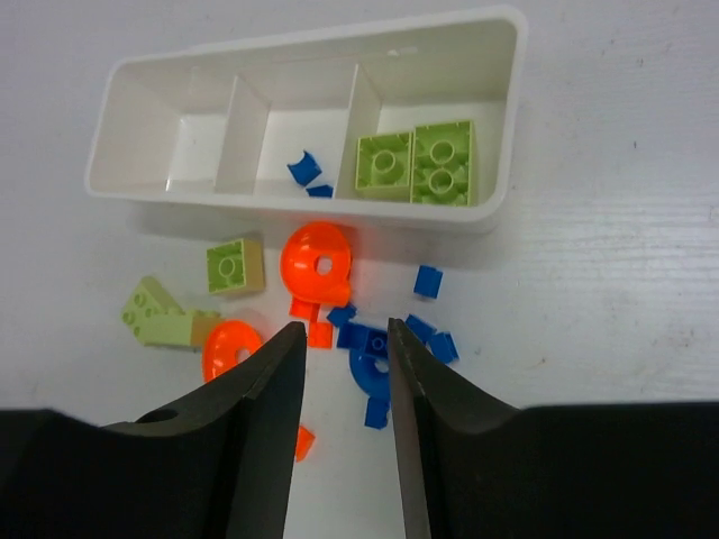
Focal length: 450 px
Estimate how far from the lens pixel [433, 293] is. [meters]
0.241 m
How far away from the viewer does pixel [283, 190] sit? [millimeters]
297 mm
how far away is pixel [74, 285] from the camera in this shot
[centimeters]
37.9 cm
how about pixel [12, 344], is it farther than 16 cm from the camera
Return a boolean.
true
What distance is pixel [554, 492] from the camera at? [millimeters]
30 mm
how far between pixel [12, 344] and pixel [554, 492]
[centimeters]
50.4 cm
